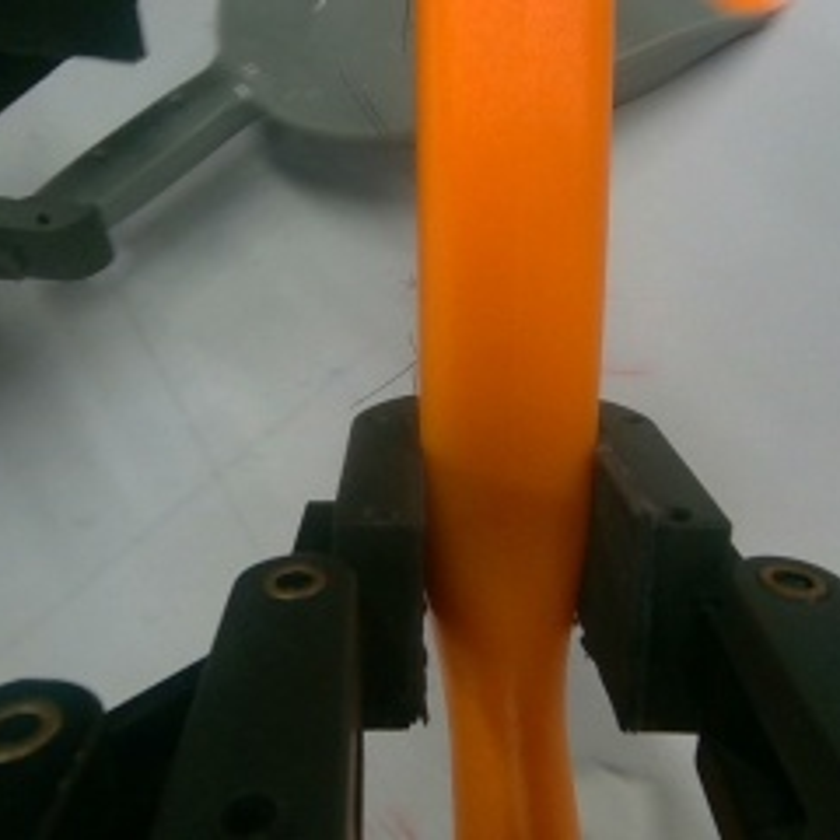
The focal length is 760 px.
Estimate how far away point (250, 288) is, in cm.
25.9
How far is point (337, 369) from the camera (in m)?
0.233
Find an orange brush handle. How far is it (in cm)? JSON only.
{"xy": [512, 316], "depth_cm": 8.5}
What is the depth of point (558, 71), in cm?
8.0
